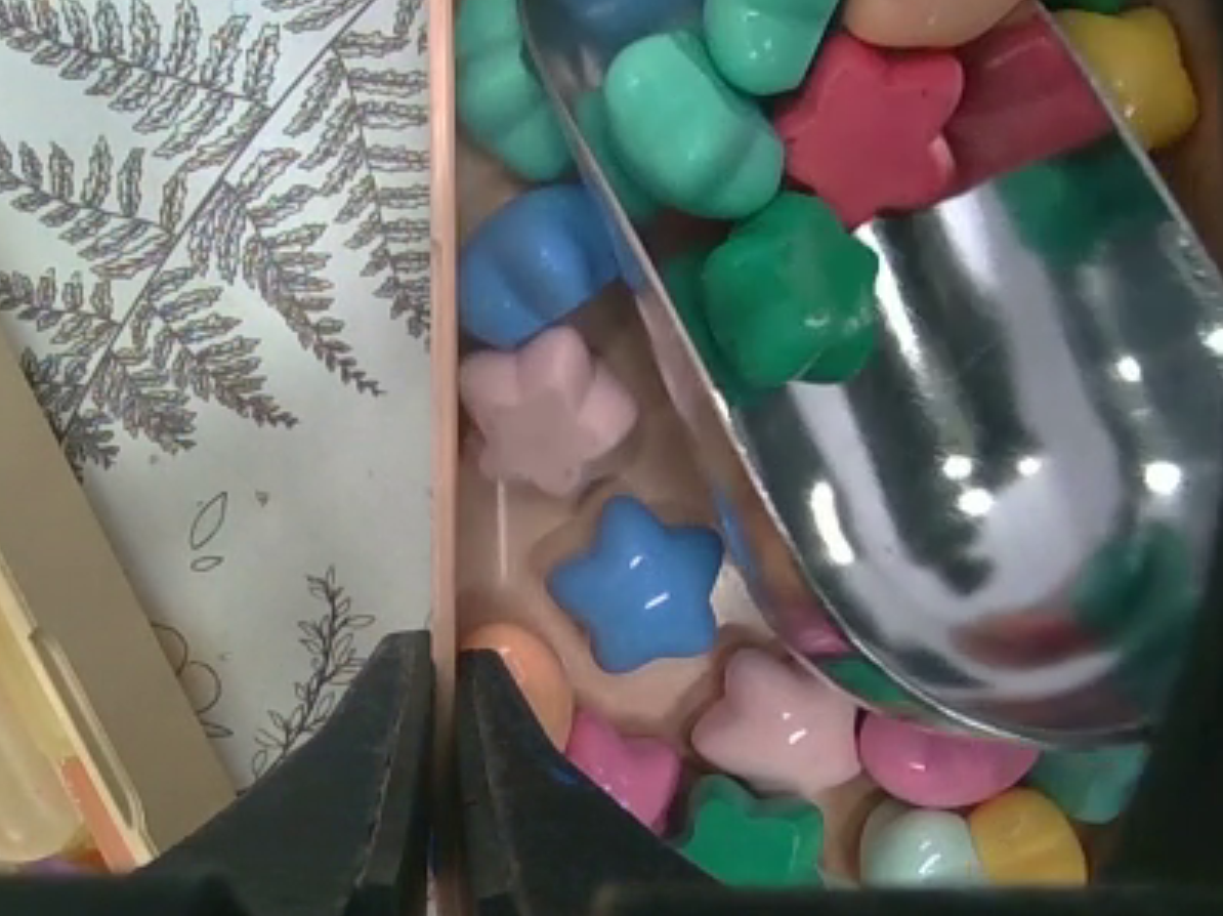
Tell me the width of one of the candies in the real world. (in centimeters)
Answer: 2.0 centimetres.
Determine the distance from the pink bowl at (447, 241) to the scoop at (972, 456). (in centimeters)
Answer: 6.5 centimetres.
